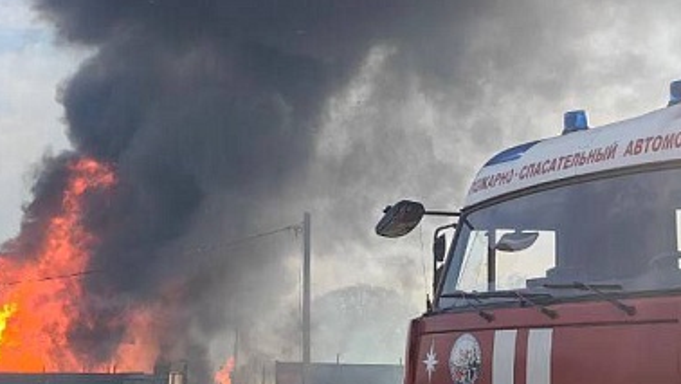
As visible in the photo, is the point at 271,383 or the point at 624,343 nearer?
the point at 624,343

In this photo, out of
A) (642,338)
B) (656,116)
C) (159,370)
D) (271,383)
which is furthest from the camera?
(271,383)

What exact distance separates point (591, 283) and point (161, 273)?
43191mm

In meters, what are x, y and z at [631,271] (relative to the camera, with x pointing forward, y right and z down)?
(5.55, 1.57, 0.44)

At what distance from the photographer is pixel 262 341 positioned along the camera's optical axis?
177 feet

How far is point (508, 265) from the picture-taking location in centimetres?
645

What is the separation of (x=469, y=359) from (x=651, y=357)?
1282 mm

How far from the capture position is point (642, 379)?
5.10 meters

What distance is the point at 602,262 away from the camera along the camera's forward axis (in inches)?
228

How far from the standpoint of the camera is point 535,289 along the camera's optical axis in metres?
5.93

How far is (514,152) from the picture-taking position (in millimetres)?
7133

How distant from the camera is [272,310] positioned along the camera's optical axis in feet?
175

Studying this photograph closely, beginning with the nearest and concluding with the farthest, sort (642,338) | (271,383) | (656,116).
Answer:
(642,338) → (656,116) → (271,383)

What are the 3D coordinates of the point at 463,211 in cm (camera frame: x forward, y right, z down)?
(710, 86, 15)

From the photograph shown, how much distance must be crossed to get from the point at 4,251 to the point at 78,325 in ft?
18.4

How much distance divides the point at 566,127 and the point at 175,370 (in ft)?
123

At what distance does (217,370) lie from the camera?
49.6 m

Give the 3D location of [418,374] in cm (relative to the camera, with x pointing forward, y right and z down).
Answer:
(664, 51, 121)

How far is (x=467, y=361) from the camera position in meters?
6.11

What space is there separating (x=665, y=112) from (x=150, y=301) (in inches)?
1725

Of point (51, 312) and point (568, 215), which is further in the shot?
point (51, 312)

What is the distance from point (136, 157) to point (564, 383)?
42.3 meters

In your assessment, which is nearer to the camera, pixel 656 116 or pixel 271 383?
pixel 656 116
